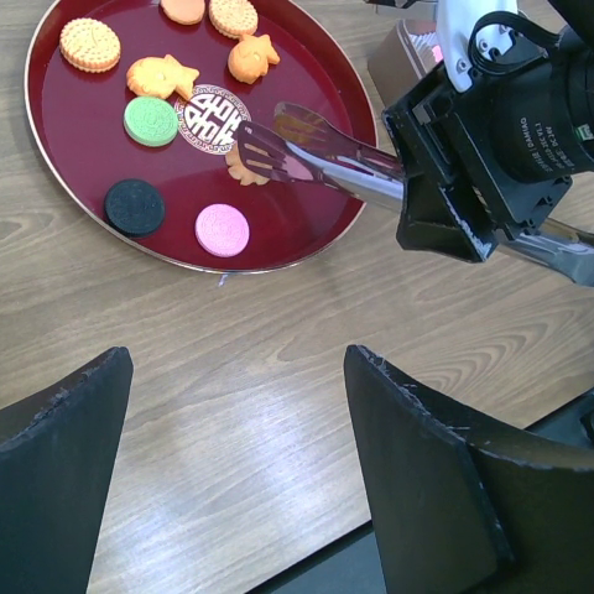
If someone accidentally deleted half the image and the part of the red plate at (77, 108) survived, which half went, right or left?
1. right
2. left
1
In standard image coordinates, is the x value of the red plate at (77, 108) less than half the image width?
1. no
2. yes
2
